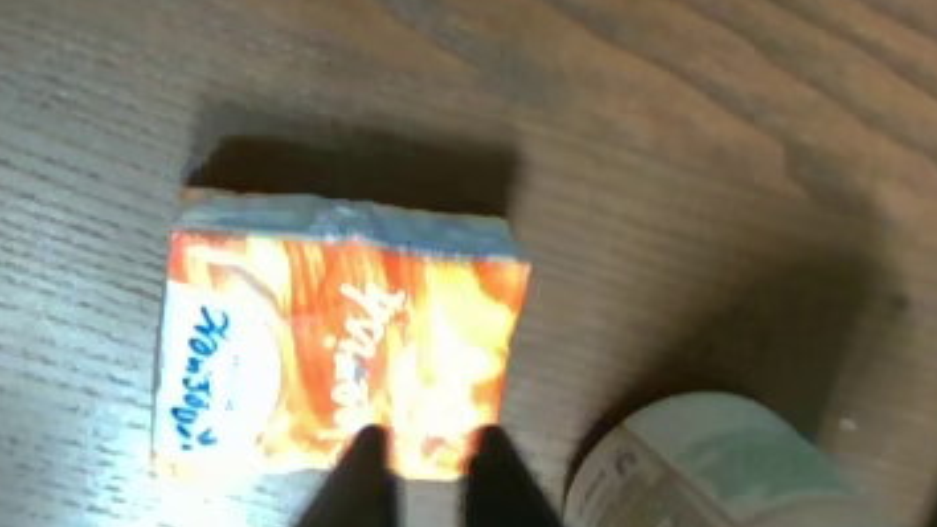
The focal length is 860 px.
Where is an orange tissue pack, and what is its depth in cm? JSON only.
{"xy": [342, 300], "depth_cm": 16.0}
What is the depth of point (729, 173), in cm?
20.3
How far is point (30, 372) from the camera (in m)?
0.187
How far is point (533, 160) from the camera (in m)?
0.194
